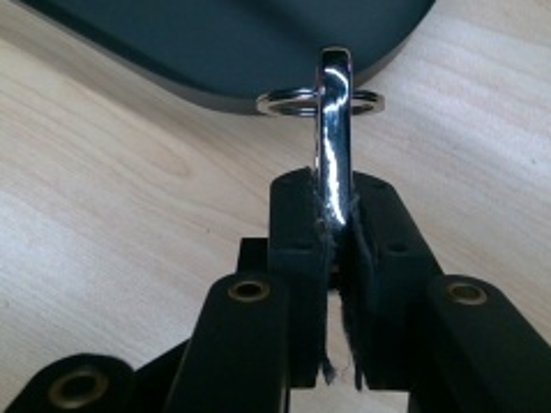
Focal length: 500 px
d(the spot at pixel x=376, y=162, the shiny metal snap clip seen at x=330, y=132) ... 0.128 m
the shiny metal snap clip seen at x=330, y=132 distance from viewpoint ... 0.080 m
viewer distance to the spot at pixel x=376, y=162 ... 0.204 m
